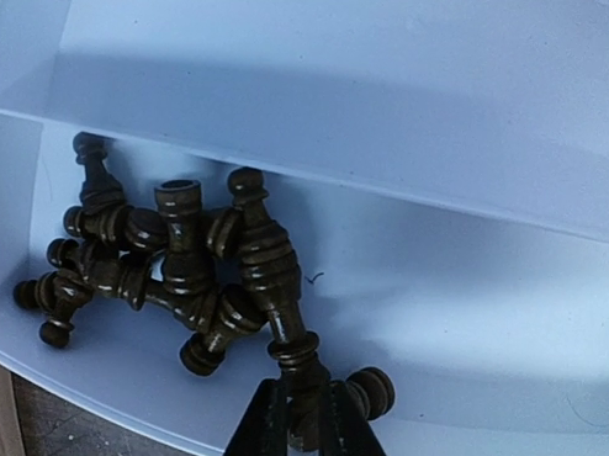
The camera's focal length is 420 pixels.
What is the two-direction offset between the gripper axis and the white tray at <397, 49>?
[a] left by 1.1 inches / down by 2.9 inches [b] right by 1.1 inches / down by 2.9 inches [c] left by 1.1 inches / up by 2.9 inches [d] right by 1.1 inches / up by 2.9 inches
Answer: d
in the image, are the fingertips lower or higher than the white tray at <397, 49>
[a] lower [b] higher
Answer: a
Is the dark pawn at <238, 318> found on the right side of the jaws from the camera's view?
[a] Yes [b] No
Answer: b
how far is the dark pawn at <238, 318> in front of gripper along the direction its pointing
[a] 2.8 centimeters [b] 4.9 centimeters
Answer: a
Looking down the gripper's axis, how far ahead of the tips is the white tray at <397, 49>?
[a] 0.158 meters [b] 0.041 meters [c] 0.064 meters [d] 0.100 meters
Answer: c
